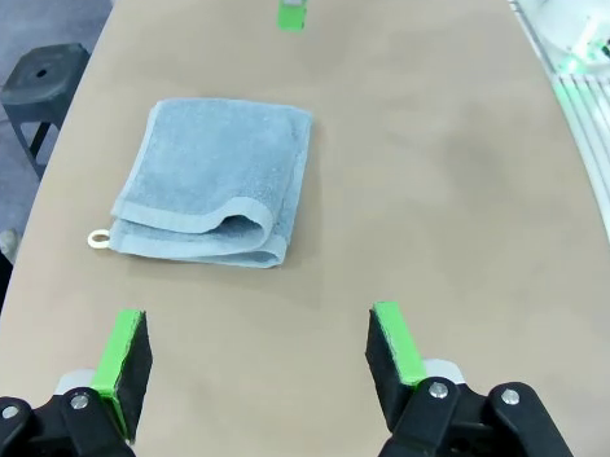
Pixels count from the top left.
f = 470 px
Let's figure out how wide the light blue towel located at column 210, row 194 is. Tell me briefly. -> That'd be about 169 mm.
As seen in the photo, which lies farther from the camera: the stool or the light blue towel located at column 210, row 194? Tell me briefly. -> The stool is the more distant one.
